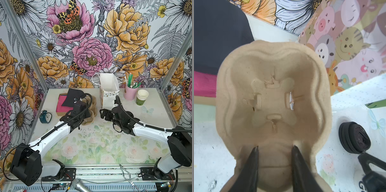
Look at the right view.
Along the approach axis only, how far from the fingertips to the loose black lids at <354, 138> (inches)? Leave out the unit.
6.4
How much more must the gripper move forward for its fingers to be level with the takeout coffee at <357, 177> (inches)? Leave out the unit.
4.6
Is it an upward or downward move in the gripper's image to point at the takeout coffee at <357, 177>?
down
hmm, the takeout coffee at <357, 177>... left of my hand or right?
right
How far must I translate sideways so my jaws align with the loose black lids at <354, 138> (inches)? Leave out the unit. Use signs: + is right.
9.2
